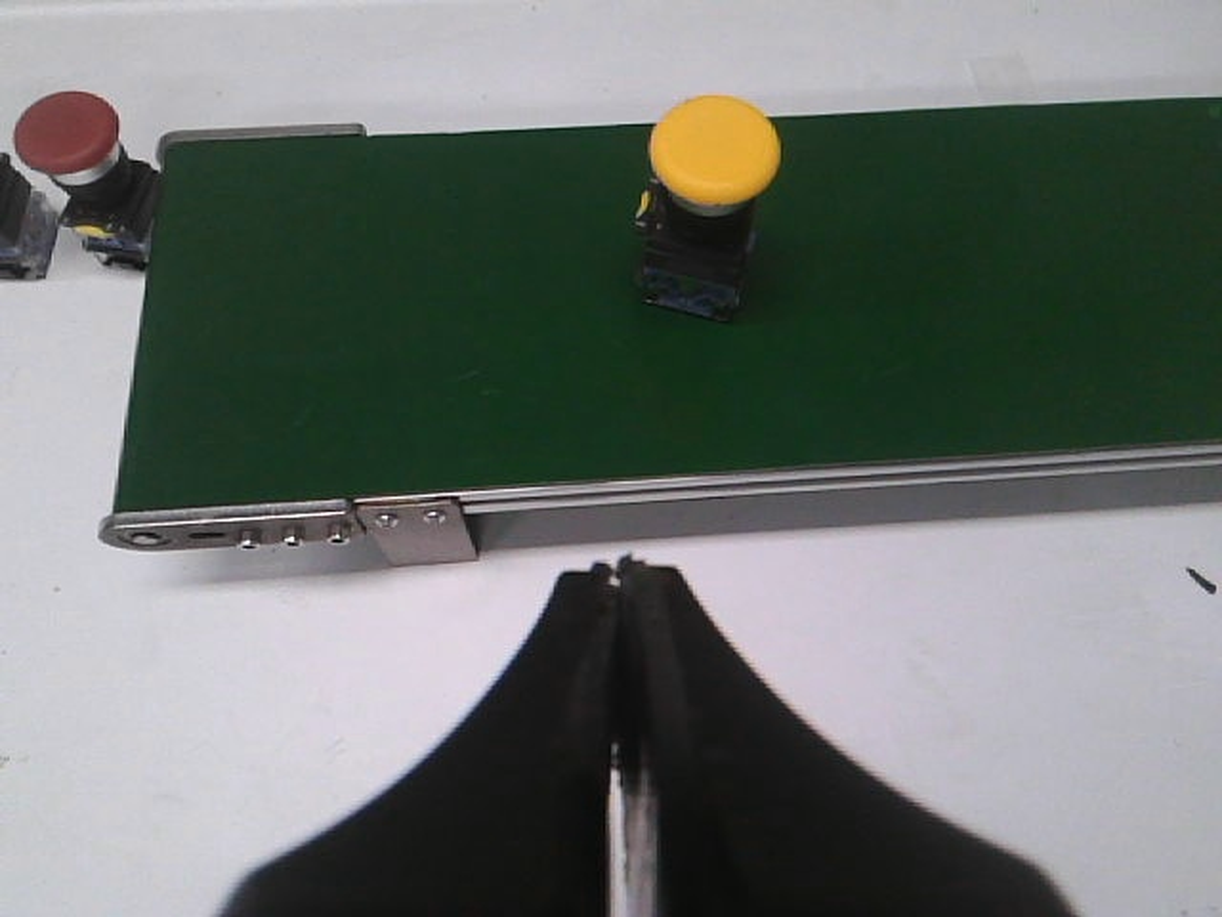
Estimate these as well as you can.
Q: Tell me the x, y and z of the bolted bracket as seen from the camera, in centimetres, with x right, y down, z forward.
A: (-7.0, 4.0, 32.7)
